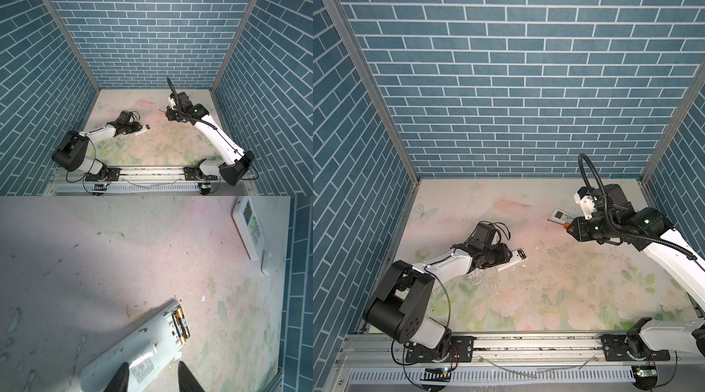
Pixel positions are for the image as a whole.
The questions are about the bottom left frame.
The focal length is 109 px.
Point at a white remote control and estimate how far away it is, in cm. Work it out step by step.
Position in the image: (135, 348)
Opposite edges: (124, 338), (153, 379)
Span in pixels = √((153 − 124)² + (379 − 338)²) = 50 px
Actual span ≈ 5.3 cm
Distance = focal length × actual span / span in pixels = 109 × 5.3 / 50 = 11.6 cm
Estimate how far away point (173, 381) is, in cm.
15.9
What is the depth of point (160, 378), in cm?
14.6
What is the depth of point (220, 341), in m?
0.219
